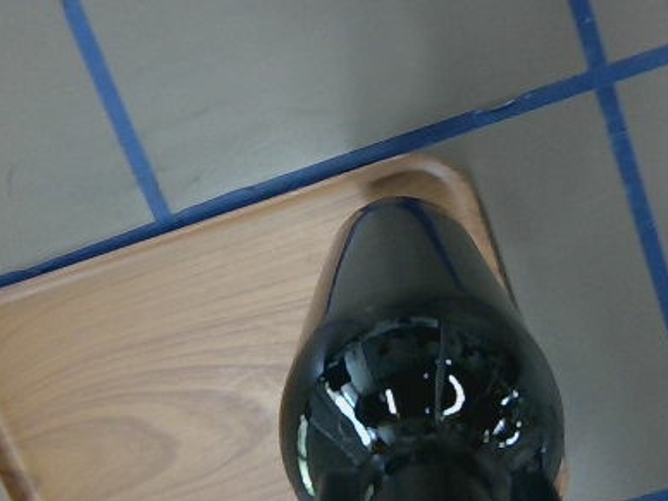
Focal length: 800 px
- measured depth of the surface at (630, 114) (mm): 400
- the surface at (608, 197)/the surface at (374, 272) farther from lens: surface at (608, 197)
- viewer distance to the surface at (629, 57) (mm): 393
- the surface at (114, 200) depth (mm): 435
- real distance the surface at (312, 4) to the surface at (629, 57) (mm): 162
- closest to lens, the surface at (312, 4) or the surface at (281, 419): surface at (281, 419)
